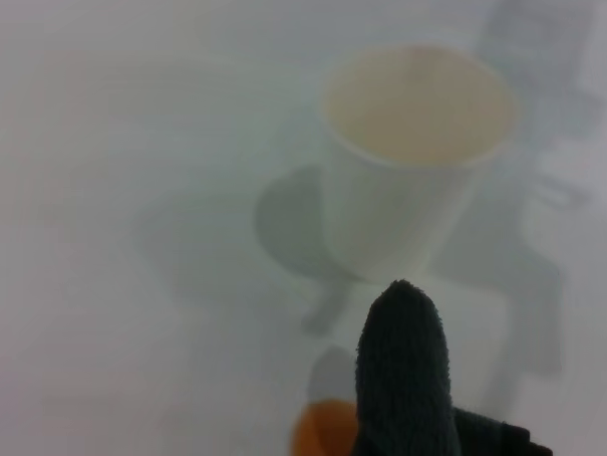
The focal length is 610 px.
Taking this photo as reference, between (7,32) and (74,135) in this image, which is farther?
(7,32)

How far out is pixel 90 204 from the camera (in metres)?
0.28

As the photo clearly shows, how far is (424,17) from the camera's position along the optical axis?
0.40 meters

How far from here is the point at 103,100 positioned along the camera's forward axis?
1.075 ft

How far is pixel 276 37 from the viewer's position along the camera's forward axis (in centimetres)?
37.5

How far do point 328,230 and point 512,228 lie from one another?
9.2 cm

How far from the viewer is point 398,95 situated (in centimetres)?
24.3

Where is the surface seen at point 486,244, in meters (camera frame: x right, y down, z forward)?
(0.084, 0.008, 0.283)

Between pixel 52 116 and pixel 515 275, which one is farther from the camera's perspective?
pixel 52 116

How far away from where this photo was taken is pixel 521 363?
0.25 m

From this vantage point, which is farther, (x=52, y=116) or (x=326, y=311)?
(x=52, y=116)

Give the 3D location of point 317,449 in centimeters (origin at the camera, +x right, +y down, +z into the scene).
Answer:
(0.5, 7.8, 21.8)

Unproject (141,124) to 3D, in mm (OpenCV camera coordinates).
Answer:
(-84, -54, 319)

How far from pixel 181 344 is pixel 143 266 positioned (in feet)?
0.14

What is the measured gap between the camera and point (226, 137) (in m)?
0.32

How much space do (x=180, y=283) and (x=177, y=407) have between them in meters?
0.05

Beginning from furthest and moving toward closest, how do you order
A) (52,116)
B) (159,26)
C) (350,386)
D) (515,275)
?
(159,26), (52,116), (515,275), (350,386)

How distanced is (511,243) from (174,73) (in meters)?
0.20

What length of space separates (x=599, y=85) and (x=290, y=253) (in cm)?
22.3

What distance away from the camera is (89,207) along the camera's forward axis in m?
0.28

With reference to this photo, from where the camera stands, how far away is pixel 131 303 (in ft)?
0.82

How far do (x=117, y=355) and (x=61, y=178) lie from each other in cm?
10.1

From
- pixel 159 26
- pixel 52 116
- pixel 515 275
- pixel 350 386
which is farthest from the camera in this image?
pixel 159 26
